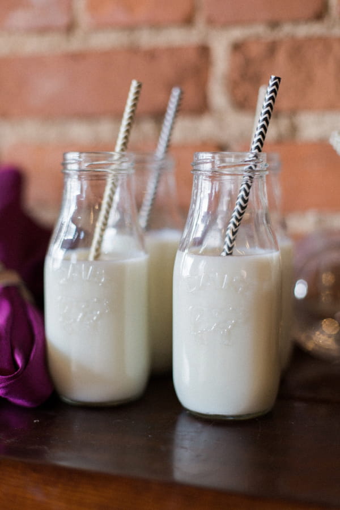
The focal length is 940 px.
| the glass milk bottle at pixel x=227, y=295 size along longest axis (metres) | 0.141 |
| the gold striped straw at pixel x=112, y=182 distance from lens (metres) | 0.527 |
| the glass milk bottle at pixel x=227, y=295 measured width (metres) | 0.056 |
